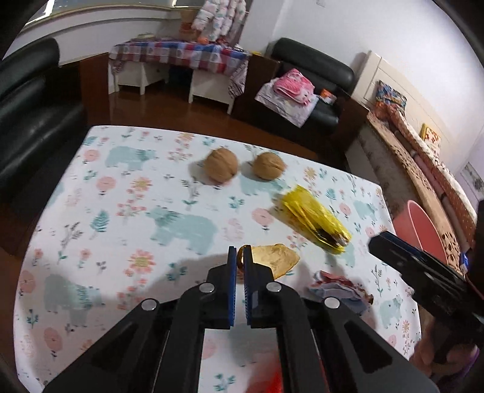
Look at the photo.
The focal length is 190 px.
The walnuts are approximately 0.037m in width.
The distance between the lens and the peel is 0.148m.
distance from the walnuts located at (220, 164) to the yellow wrapper located at (314, 218) is roughly 0.113m
